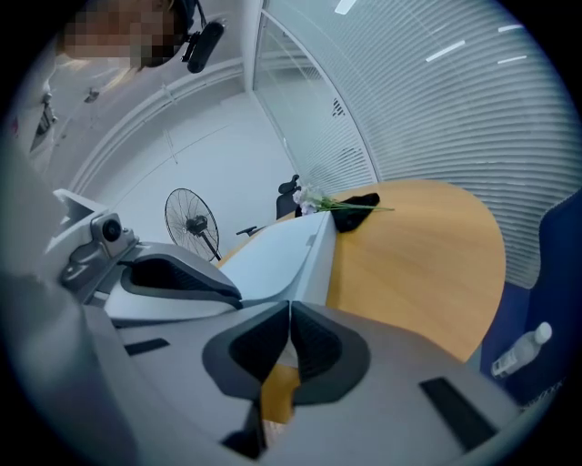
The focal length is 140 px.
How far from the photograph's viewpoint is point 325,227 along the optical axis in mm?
248

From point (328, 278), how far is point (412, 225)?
7.81 inches

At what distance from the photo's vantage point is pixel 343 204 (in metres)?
0.408

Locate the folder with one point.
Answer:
[282,251]

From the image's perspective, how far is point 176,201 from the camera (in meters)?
1.082

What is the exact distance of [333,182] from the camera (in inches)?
42.99

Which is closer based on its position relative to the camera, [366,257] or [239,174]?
[366,257]

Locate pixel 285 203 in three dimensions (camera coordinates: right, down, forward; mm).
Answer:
(-78, -329, 1477)

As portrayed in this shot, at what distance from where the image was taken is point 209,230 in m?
1.268

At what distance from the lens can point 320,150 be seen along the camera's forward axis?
1.003m

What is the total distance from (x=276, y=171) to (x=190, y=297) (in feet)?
6.079

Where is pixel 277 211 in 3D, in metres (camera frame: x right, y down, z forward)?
(-0.186, -0.263, 1.637)

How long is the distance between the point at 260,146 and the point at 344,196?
1.491m

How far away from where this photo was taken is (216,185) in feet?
5.232

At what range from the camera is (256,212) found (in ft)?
5.806

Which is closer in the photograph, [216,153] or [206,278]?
[206,278]

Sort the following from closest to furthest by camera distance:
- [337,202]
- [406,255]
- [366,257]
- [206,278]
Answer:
[206,278], [406,255], [366,257], [337,202]

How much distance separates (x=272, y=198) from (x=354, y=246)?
1635 mm
